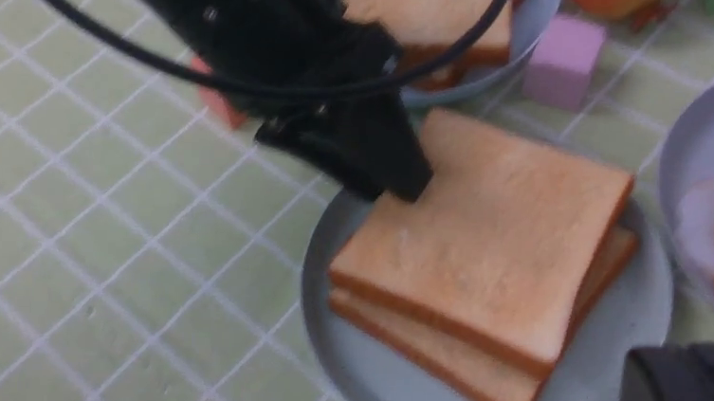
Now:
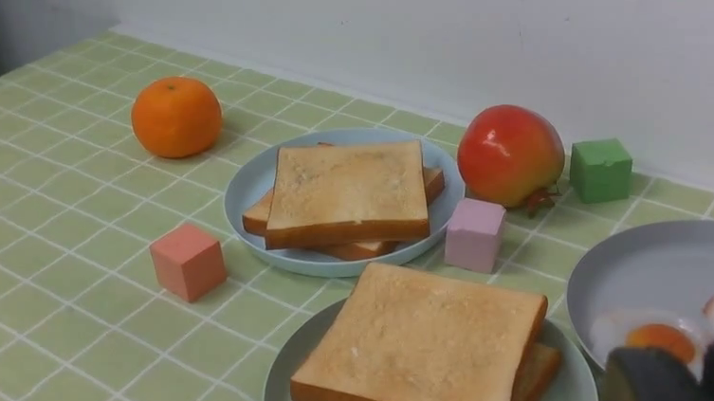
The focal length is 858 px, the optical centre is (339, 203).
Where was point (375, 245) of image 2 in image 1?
[444, 73]
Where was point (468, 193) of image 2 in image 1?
[565, 2]
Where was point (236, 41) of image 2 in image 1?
out of view
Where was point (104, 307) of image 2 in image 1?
[140, 128]
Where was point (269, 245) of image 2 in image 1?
hidden
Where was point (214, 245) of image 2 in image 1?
hidden
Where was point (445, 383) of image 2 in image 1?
[499, 287]
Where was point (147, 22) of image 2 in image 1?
out of view
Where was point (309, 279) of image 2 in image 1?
hidden
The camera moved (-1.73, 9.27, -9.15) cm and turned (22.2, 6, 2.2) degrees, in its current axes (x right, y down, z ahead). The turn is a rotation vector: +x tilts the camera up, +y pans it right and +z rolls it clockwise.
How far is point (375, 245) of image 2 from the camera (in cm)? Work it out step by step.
In image 1: (444, 73)
Lens distortion: small
With the camera's turn undone = (444, 73) rotated by (-22.2, -6, -2.2) degrees = (355, 408)
Disparity in y = 408 - 245 = 163 px
Pixels from centre = 408 - 203 = 205 px
Depth = (focal length * move down - pixels from centre * move ahead) / disparity = (858 * 9.27 - 205 * (-9.15)) / 163 = (7953.66 - (-1875.75)) / 163 = 9829.41 / 163 = 60.3 cm
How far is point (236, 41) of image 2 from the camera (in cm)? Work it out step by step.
In image 1: out of view, so can't triangulate
Depth by eye ≈ 90.6 cm
